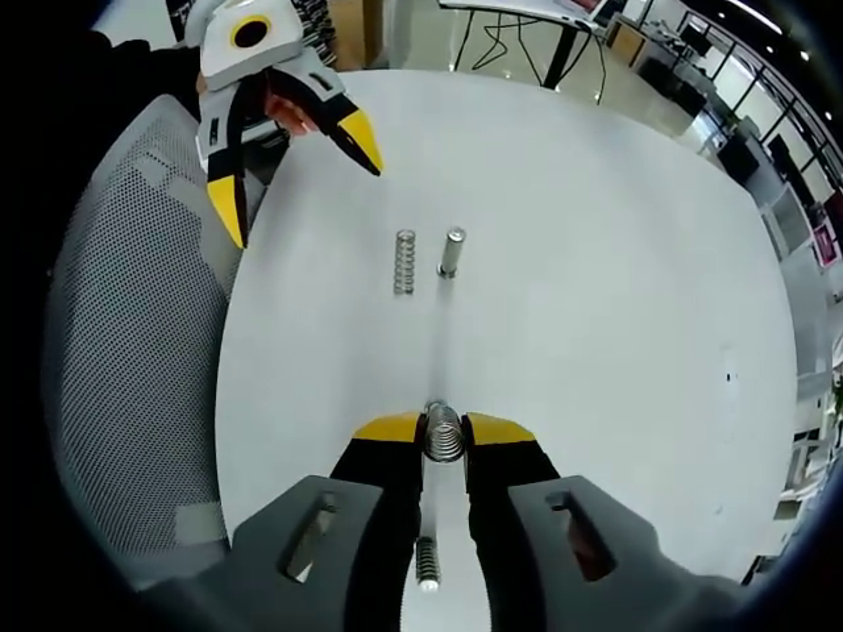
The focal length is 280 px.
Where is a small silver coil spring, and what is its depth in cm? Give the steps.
Location: (405, 277)
Endpoints: (403, 294), (405, 230)
Span in the image = √((405 − 403)² + (294 − 230)²) = 64 px
True span ≈ 5.2 cm
Depth = focal length × true span ÷ span in the image = 280 × 5.2 ÷ 64 = 22.8 cm
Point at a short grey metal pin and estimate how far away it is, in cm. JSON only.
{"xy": [455, 237], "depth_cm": 18.4}
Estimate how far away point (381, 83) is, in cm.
34.2
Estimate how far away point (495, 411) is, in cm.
19.2
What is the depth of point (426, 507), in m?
0.160
